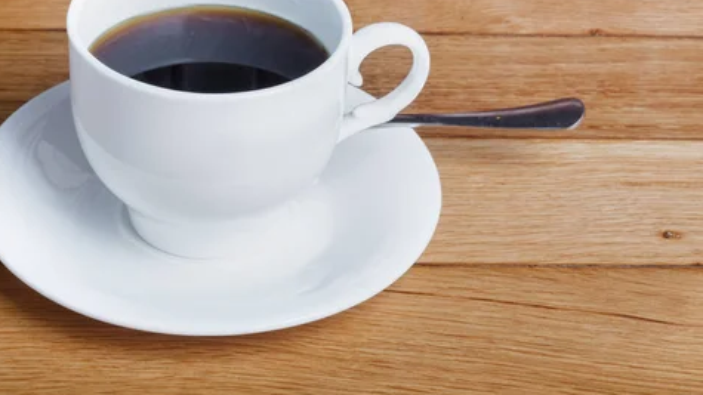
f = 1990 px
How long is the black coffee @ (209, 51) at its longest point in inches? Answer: It's 3.0 inches long.
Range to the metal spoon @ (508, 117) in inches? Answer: Roughly 26.8 inches from the viewpoint.
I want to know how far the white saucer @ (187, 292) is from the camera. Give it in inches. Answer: I'd say 23.4 inches.
